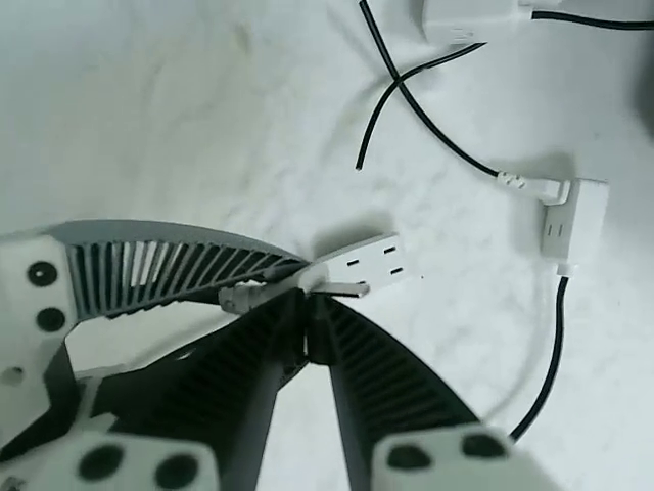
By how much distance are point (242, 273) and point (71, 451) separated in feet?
0.209

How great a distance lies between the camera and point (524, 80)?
272mm

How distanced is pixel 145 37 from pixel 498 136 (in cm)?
20.5

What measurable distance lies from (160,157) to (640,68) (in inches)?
11.27

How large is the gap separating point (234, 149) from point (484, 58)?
6.04 inches

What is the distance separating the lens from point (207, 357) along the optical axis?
4.02 inches

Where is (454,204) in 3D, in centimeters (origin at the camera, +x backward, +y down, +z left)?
(-26.9, -2.0, -7.7)

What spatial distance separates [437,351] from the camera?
273 millimetres

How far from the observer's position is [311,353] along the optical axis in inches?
4.87

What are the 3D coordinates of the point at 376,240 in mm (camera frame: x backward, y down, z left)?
(-258, 1, -31)

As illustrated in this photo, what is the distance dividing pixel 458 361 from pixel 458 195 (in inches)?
3.83

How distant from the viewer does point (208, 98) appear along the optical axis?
10.06 inches

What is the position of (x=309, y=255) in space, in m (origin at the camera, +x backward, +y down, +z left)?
(-0.260, 0.009, 0.007)

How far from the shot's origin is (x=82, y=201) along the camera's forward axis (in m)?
0.248

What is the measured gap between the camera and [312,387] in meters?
0.264

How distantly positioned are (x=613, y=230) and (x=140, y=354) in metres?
0.282

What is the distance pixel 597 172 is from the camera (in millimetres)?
276

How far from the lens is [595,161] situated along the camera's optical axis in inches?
10.86
